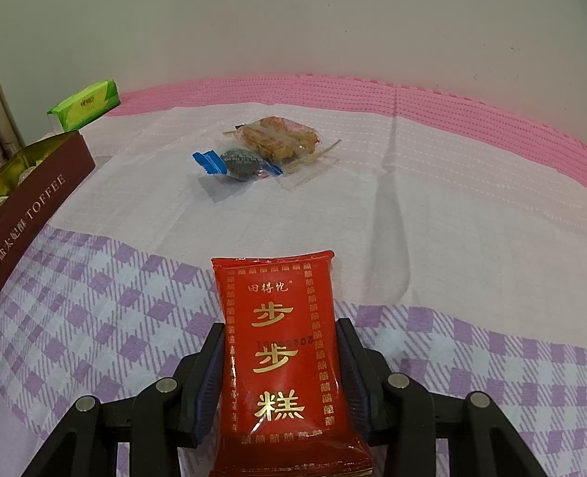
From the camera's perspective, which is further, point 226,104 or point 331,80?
point 331,80

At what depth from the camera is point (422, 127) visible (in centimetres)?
26.5

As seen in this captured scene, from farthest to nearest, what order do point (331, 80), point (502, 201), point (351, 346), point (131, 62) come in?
point (131, 62) → point (331, 80) → point (502, 201) → point (351, 346)

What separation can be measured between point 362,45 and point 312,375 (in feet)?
1.450

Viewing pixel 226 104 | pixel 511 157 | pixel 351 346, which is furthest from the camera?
pixel 226 104

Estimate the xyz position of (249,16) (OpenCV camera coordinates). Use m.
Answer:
(-0.064, -0.361, 0.353)

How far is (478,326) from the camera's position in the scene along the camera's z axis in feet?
0.374

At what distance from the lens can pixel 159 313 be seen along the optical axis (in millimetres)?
131

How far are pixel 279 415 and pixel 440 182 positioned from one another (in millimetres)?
192

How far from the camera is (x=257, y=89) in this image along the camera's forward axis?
36.5cm

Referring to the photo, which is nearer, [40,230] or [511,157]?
[40,230]

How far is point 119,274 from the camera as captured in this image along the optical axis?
0.491 ft

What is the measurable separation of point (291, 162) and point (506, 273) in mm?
168

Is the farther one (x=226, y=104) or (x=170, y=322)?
(x=226, y=104)

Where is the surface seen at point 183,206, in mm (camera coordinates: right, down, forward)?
(-77, -23, 190)

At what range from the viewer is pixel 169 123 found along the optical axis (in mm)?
311

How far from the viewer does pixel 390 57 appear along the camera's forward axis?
1.157ft

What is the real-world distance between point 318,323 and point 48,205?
27.4cm

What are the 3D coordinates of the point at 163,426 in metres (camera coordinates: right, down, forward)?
(-0.032, 0.046, 0.054)

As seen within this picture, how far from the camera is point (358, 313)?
126 mm

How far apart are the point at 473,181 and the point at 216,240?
202 mm

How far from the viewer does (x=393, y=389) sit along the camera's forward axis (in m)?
0.070

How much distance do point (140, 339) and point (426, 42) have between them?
0.480 metres
